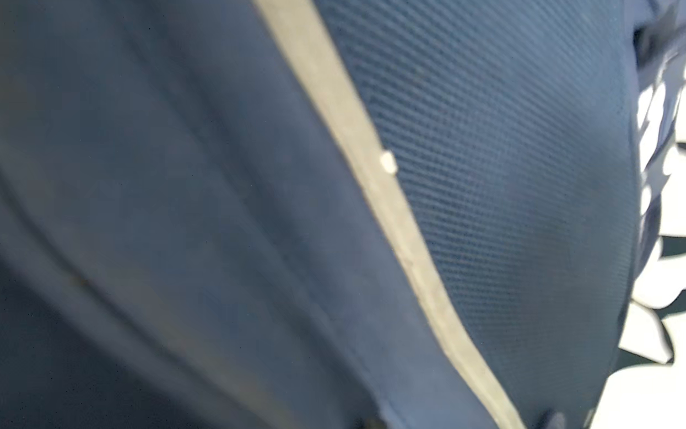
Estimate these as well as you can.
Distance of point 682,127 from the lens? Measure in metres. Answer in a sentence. Point 682,127 lies at roughly 0.605 m from the camera.
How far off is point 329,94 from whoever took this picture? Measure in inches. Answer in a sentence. In this image, the depth of point 329,94 is roughly 2.5 in.
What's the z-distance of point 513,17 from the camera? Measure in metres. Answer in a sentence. Point 513,17 has a depth from the camera of 0.094 m.
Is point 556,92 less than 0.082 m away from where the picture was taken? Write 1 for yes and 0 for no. 0
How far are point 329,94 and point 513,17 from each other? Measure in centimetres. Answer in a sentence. Between point 329,94 and point 513,17, the distance is 6.0 cm.
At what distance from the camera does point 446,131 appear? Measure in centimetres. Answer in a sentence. In camera coordinates, point 446,131 has a depth of 8.4 cm.
